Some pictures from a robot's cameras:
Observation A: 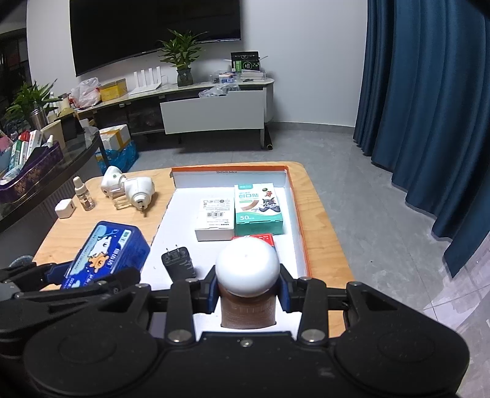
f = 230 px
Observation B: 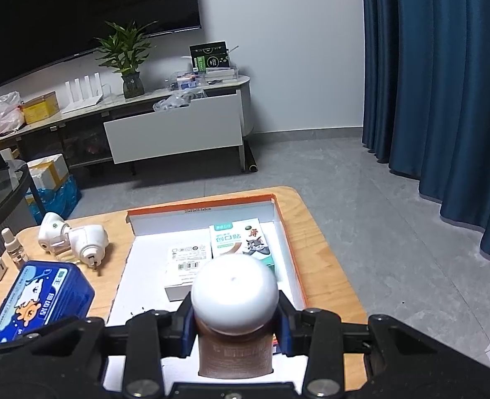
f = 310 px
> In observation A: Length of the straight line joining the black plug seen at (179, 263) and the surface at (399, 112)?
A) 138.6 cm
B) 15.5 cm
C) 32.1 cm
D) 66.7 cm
A) 138.6 cm
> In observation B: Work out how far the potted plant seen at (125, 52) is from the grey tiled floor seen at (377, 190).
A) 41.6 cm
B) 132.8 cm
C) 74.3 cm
B) 132.8 cm
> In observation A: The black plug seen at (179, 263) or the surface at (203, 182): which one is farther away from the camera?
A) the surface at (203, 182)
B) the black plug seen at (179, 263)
A) the surface at (203, 182)
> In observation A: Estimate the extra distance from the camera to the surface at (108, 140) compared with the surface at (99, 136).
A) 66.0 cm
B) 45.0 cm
B) 45.0 cm
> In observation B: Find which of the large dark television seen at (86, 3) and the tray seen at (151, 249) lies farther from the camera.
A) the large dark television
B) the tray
A) the large dark television
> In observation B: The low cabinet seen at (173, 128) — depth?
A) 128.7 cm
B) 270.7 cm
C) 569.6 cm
A) 128.7 cm
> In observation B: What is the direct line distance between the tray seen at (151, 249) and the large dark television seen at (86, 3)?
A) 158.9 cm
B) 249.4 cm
A) 158.9 cm
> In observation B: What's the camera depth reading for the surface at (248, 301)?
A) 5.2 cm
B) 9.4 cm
B) 9.4 cm
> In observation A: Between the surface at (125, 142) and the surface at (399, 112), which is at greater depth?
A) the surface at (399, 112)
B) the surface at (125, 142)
B) the surface at (125, 142)
